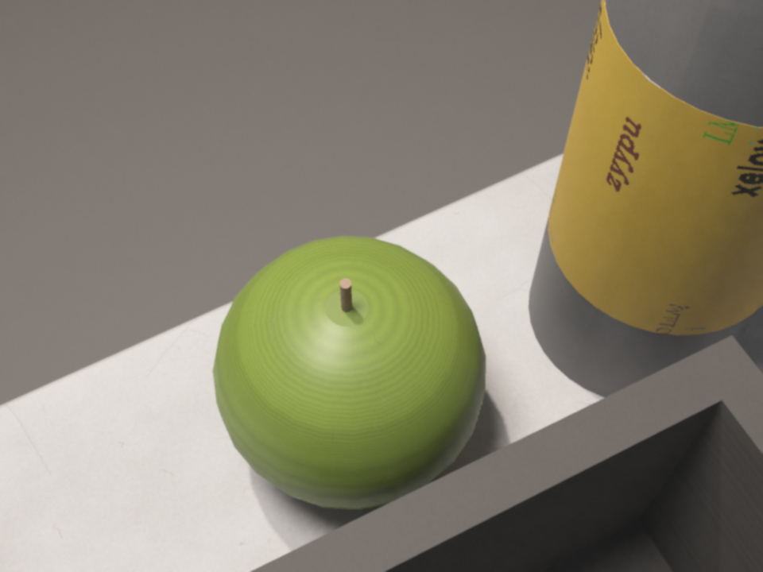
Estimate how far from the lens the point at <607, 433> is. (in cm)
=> 18.5
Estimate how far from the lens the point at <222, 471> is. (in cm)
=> 26.0
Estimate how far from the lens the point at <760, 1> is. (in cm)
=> 15.4
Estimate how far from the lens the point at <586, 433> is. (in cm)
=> 18.5
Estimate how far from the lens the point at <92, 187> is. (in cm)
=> 128.3
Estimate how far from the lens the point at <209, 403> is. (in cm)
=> 27.0
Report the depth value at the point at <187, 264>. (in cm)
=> 121.9
